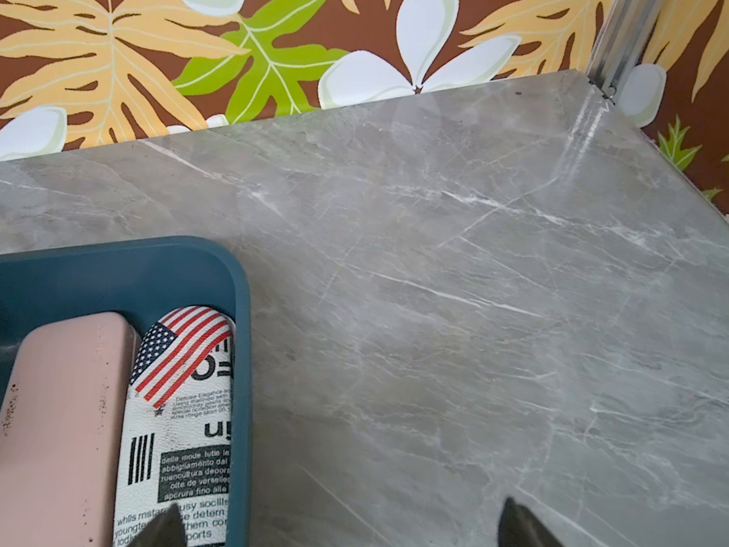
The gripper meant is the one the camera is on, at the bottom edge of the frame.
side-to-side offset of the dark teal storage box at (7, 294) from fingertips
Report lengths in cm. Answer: 21.3 cm left, roughly.
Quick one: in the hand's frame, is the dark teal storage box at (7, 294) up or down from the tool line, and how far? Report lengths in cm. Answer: The gripper should go 3.0 cm down.
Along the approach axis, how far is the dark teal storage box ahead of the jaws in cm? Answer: About 17.9 cm.
